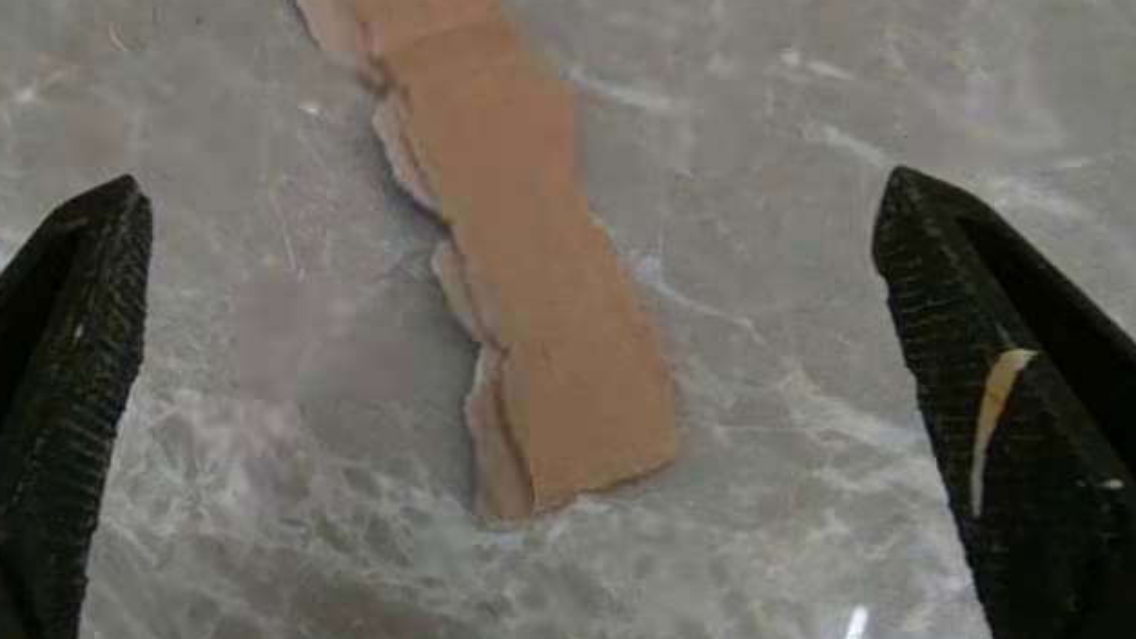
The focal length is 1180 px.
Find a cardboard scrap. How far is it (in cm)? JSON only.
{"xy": [460, 147], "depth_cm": 17.9}
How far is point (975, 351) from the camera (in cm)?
9.4
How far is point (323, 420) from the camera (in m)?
0.160
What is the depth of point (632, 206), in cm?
18.1
